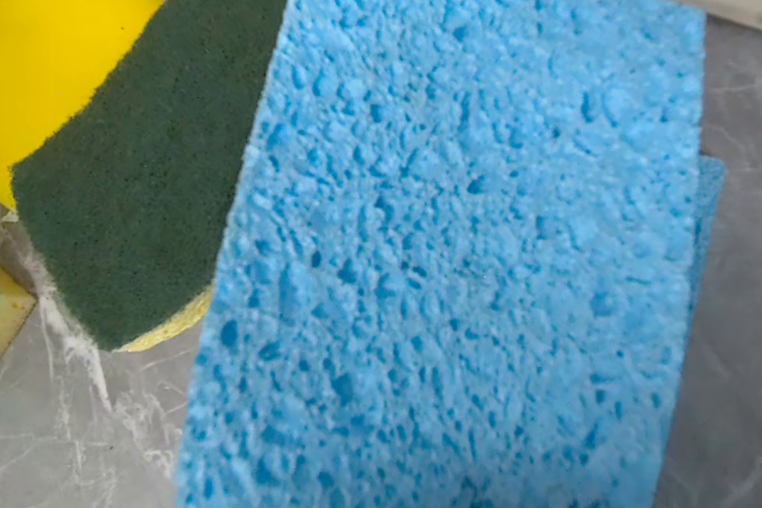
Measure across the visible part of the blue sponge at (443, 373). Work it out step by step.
True size: about 7.1 cm
Opposite edges: (204, 329), (671, 416)
Size in the image = sqrt((671 - 204)^2 + (416 - 329)^2) = 475 px
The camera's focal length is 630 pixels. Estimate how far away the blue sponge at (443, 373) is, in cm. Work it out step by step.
Distance = focal length * true size / size in the image = 630 * 7.1 / 475 = 9.4 cm
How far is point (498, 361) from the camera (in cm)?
9.5
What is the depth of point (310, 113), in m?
0.106
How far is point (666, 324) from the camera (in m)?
0.099
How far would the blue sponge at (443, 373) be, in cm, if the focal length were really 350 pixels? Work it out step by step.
Distance = focal length * true size / size in the image = 350 * 7.1 / 475 = 5.2 cm
